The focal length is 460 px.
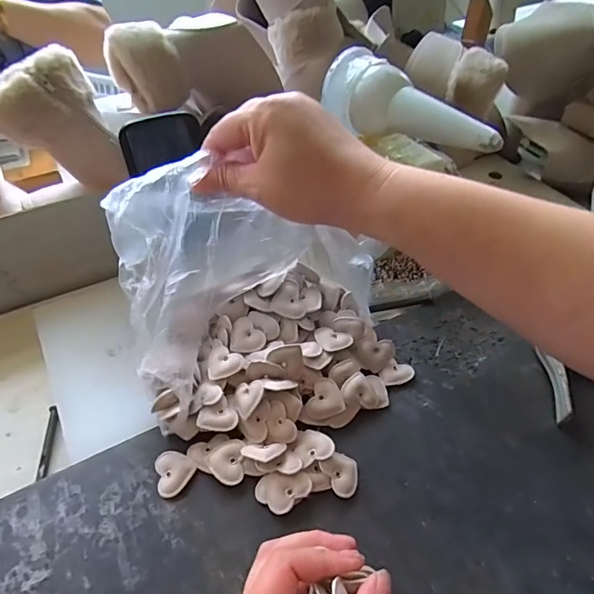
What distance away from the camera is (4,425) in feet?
1.34

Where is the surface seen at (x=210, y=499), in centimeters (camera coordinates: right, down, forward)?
(-6.5, 15.1, 34.1)

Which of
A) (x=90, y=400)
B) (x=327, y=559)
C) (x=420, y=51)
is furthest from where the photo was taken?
(x=420, y=51)

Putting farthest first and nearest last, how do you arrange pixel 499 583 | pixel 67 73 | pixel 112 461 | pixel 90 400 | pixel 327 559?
1. pixel 67 73
2. pixel 90 400
3. pixel 112 461
4. pixel 499 583
5. pixel 327 559

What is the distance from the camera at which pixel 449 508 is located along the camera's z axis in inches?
13.19

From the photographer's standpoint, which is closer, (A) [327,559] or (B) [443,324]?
(A) [327,559]

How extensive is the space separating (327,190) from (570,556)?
0.984 ft

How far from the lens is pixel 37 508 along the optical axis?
33.5cm

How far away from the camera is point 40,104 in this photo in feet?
1.44

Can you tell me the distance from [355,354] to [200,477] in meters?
0.17

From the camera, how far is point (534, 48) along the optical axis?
2.186 ft

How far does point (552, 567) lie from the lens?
311 mm

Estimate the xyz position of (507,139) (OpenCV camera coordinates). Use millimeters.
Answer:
(331, -247, 719)

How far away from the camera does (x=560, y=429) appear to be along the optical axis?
37.8 cm

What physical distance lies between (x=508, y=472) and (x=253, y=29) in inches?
23.48

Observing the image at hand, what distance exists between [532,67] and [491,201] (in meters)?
0.59

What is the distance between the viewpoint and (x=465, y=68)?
60.9cm

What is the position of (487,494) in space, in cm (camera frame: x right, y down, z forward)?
(14.2, 14.7, 34.1)

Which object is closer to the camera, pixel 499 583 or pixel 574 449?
pixel 499 583

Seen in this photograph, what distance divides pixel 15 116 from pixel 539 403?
0.55 m

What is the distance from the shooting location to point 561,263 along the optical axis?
8.94 inches

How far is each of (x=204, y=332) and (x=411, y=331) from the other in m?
0.20
